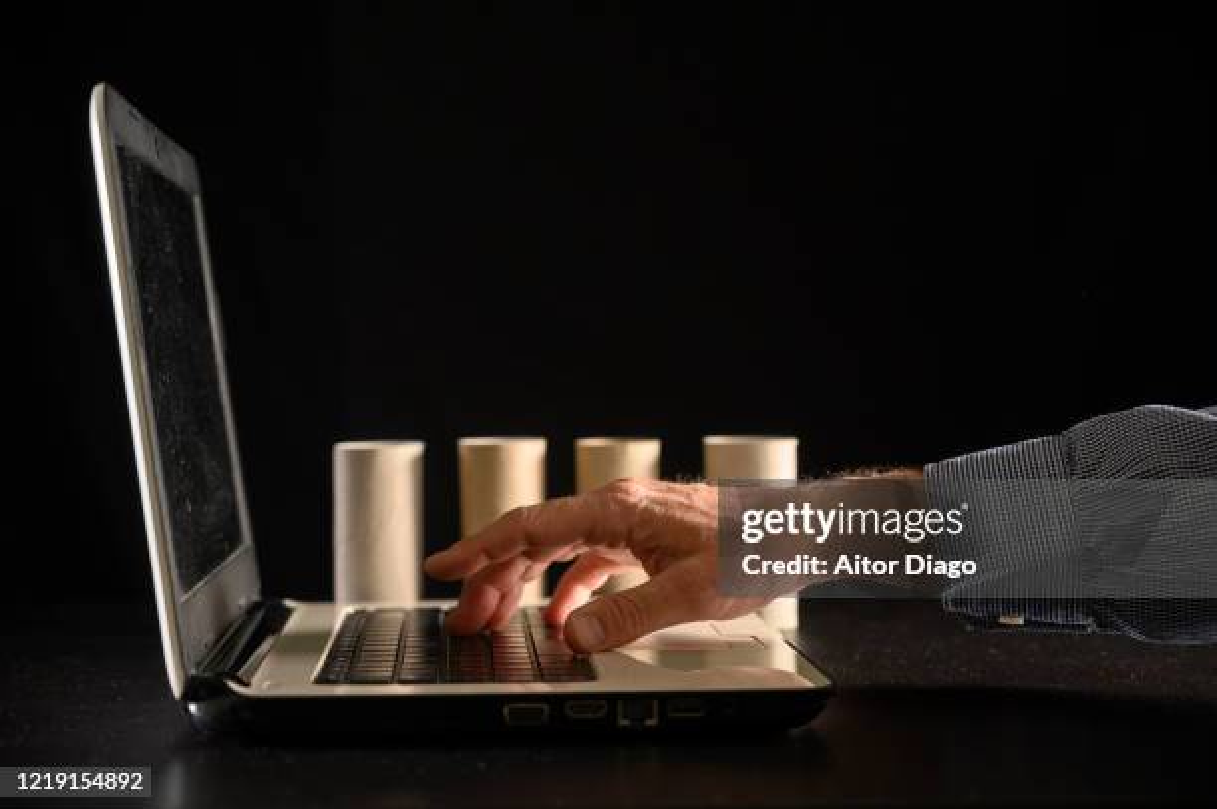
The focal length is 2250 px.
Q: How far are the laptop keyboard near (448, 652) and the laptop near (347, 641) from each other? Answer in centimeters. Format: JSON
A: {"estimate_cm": 5.6}
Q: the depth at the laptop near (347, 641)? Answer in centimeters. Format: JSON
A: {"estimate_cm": 94.7}
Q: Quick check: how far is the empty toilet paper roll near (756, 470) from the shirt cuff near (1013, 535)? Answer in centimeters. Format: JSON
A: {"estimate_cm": 19.3}
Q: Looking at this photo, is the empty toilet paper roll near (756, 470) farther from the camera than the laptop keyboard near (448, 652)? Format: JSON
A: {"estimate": true}
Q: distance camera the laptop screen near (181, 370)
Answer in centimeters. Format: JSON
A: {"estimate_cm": 95.9}
